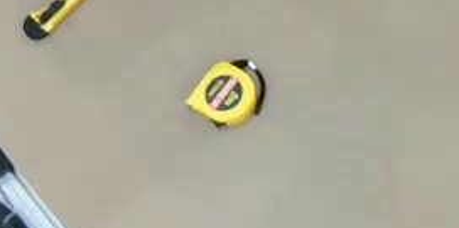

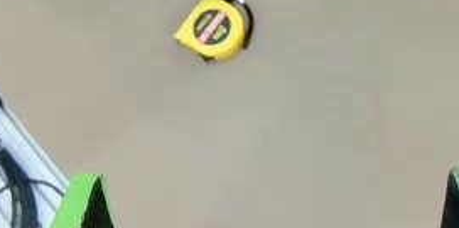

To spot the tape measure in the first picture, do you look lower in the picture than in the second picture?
yes
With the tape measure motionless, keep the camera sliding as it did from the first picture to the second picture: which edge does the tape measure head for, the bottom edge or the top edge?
the top edge
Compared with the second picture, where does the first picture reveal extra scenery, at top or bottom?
top
